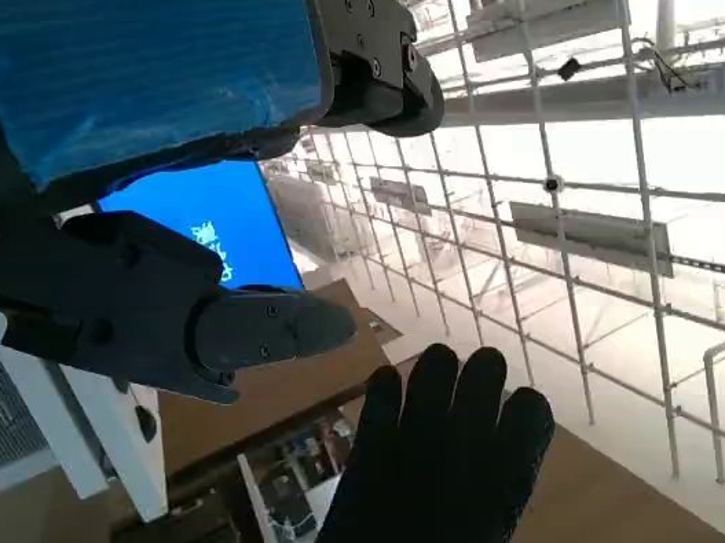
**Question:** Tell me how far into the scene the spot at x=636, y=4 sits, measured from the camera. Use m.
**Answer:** Roughly 2.361 meters.

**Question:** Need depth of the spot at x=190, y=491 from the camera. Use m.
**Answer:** Roughly 3.175 meters.

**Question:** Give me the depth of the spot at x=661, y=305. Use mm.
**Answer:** Roughly 3092 millimeters.

